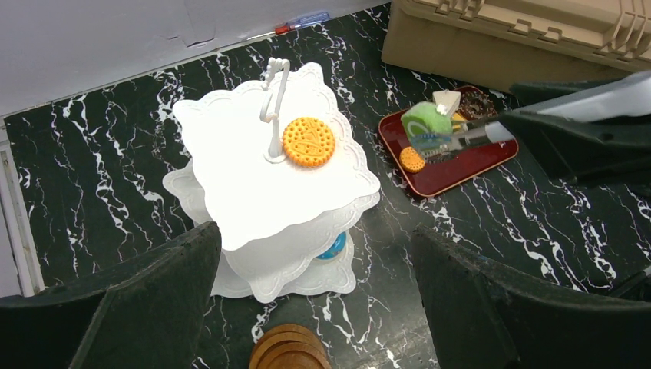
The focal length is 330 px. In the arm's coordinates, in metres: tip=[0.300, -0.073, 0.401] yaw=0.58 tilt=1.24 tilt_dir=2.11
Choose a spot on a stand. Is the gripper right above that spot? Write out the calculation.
Stand: pixel (246, 161)
Where the gripper would land: (289, 279)
Gap right in the picture ≈ -0.047 m
Gap up in the picture ≈ 0.089 m
Picture right, in the arm's axes = (cos(yaw), sin(yaw)) = (cos(0.58), sin(0.58)) = (0.836, 0.548)
Picture up, in the arm's axes = (-sin(yaw), cos(yaw)) = (-0.548, 0.836)
Move = gap right × picture right + gap up × picture up = -0.047 × (0.836, 0.548) + 0.089 × (-0.548, 0.836) = (-0.088, 0.049) m
New position = tip + move = (0.300, -0.073) + (-0.088, 0.049) = (0.212, -0.024) m
Distance to move = √((-0.088)² + 0.049²) = 0.101 m
Lined up (within 0.02 m)? 0.101 ≥ 0.02, so no
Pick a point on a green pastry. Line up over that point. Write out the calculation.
Green pastry: pixel (427, 122)
Where the gripper would land: (289, 279)
Gap right in the picture ≈ 0.148 m
Gap up in the picture ≈ 0.168 m
Picture right, in the arm's axes = (cos(yaw), sin(yaw)) = (cos(0.58), sin(0.58)) = (0.836, 0.548)
Picture up, in the arm's axes = (-sin(yaw), cos(yaw)) = (-0.548, 0.836)
Move = gap right × picture right + gap up × picture up = 0.148 × (0.836, 0.548) + 0.168 × (-0.548, 0.836) = (0.032, 0.222) m
New position = tip + move = (0.300, -0.073) + (0.032, 0.222) = (0.332, 0.149) m
Distance to move = √(0.032² + 0.222²) = 0.224 m
Lined up already (within 0.02 m)? 0.224 ≥ 0.02, so no
